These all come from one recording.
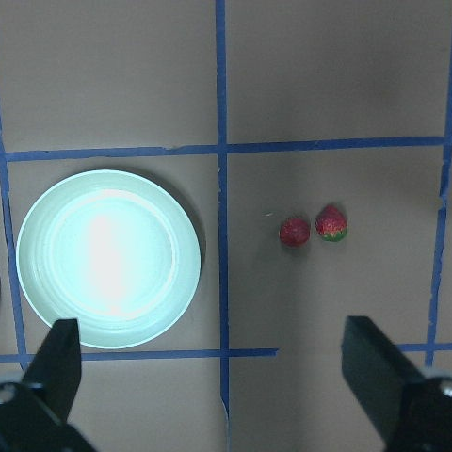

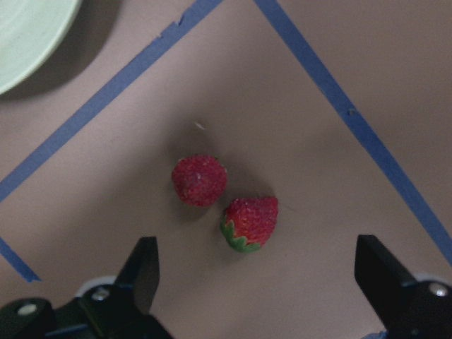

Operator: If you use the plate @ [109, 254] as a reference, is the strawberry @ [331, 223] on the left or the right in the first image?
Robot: Right
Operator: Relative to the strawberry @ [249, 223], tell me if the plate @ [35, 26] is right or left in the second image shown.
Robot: Left
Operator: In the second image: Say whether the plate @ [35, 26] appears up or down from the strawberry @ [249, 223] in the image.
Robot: Up
